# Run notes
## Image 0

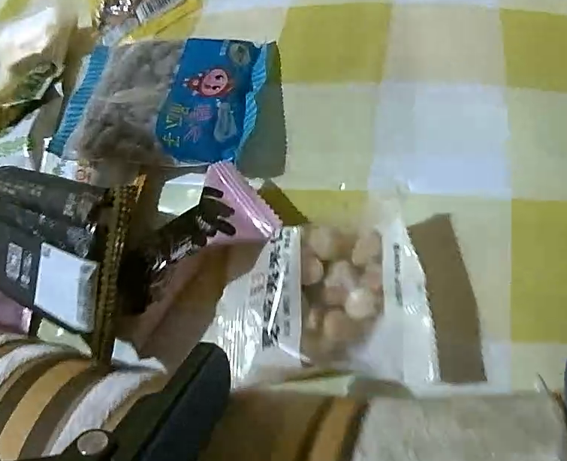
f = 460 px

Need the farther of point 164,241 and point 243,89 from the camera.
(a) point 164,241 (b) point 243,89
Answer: b
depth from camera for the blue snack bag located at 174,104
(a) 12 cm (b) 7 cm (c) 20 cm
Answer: c
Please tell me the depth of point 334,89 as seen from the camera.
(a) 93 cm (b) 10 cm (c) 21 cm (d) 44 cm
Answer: c
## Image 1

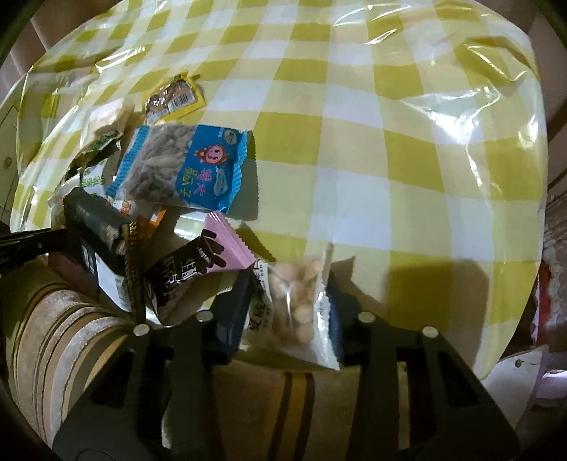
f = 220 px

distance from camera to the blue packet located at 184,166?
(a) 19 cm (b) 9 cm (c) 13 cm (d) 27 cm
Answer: c
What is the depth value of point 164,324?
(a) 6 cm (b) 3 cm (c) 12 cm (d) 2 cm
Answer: c
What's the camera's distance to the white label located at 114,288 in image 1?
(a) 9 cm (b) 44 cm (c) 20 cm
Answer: a
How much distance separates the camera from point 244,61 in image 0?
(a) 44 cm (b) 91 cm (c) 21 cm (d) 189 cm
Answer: c
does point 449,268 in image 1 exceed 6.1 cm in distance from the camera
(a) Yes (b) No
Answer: a
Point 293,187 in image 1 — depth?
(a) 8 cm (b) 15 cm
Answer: b
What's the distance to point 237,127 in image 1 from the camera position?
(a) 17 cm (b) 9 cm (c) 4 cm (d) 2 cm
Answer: a
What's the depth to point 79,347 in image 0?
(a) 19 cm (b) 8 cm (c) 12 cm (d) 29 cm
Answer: a
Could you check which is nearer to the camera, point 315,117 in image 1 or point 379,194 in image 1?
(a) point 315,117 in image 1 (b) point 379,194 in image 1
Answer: b
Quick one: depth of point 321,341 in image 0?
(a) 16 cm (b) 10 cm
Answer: a
